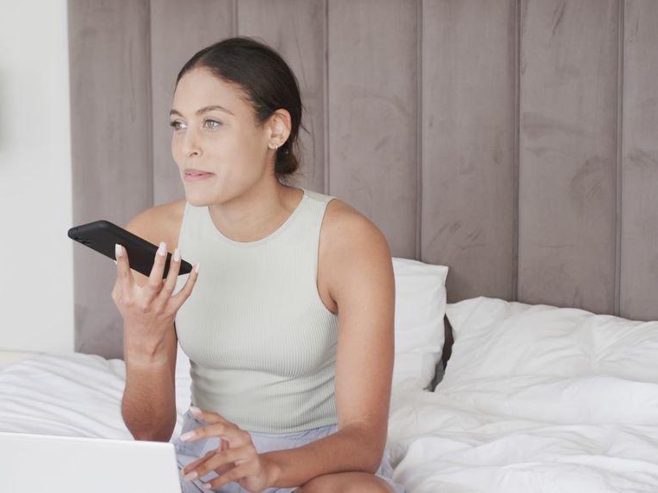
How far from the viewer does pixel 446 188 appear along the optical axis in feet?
7.66

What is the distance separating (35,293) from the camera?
109 inches

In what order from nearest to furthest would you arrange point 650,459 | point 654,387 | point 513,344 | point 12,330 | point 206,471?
1. point 206,471
2. point 650,459
3. point 654,387
4. point 513,344
5. point 12,330

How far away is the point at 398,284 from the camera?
2.25m

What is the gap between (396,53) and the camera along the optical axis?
235 cm

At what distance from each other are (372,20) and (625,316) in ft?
3.09

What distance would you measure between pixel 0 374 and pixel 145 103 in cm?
81

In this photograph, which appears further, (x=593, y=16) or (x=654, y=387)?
(x=593, y=16)

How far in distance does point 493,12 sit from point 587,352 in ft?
2.72

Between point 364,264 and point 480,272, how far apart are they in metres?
1.04

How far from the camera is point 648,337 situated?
6.71ft

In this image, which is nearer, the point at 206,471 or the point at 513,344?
the point at 206,471

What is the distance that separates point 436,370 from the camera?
2.27 m

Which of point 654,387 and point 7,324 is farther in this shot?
point 7,324

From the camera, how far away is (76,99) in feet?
8.45

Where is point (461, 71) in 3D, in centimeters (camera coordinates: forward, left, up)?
(230, -32, 42)

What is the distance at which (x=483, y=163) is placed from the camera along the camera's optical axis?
2.31 metres

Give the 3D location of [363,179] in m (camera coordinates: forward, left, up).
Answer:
(2.39, -0.09, 0.17)

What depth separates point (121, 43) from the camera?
2530 millimetres

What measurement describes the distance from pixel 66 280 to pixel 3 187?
1.09ft

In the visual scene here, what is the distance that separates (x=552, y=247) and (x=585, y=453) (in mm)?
802

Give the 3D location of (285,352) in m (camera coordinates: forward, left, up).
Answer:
(1.36, 0.06, -0.15)

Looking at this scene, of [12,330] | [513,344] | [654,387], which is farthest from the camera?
[12,330]
